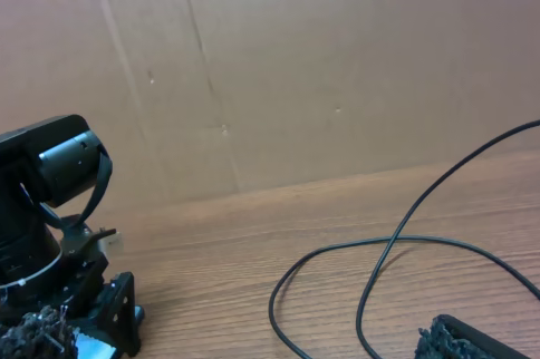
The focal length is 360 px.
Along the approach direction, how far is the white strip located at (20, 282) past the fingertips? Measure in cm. 16.0 cm.
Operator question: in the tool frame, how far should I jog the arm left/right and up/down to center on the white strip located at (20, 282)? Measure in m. Left by 0.188 m, down by 0.109 m.
